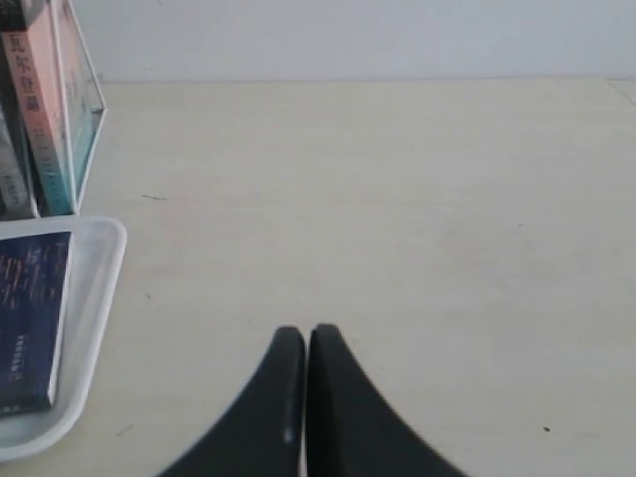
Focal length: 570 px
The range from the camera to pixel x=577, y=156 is 0.525 m.
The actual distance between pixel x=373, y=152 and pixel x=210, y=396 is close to 0.292 m.
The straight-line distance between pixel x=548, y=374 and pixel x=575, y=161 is 0.258 m.
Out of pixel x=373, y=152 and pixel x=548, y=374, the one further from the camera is pixel x=373, y=152.
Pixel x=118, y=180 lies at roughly 0.488 m from the camera.
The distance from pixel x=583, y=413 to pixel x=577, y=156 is 0.288 m.
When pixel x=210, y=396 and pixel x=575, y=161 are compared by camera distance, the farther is pixel x=575, y=161.
